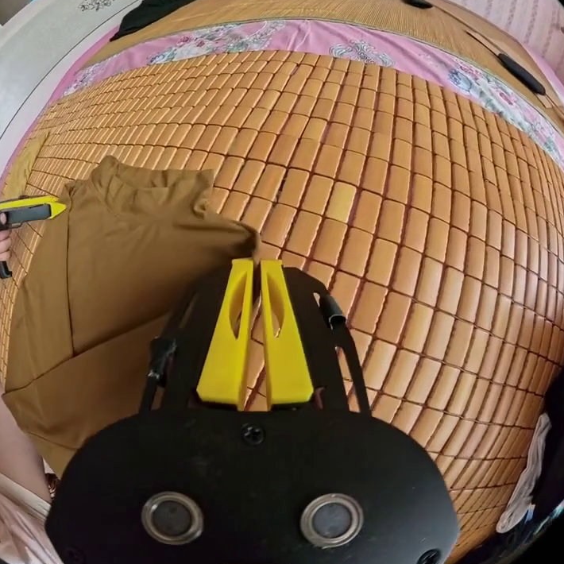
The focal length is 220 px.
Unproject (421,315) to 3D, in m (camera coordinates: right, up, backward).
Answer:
(0.120, -0.031, -0.172)

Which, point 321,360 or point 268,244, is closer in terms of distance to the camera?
point 321,360

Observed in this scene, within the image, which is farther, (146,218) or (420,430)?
(146,218)

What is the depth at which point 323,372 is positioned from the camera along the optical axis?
0.223 feet

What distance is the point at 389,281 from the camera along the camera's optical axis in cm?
17.9

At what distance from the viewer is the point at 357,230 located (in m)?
0.19

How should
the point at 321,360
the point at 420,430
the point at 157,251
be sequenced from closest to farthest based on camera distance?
the point at 321,360, the point at 420,430, the point at 157,251

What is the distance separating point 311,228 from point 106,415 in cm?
31.1

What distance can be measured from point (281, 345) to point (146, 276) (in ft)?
0.65

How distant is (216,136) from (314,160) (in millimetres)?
125

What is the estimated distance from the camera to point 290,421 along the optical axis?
5.1 cm

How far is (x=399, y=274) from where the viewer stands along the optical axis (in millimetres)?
179

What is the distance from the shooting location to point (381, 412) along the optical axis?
0.16 meters

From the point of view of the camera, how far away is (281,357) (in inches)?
2.83

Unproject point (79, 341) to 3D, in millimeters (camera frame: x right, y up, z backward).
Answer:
(-258, -85, -208)

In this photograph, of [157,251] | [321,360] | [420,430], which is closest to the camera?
[321,360]

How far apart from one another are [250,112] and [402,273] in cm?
25.0

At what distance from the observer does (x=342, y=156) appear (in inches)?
7.90

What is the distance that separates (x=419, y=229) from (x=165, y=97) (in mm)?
417

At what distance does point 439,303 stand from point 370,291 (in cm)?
6.7

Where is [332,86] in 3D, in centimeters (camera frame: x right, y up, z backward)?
(7.4, 24.8, -21.7)

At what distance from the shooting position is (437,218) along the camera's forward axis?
18.1 centimetres
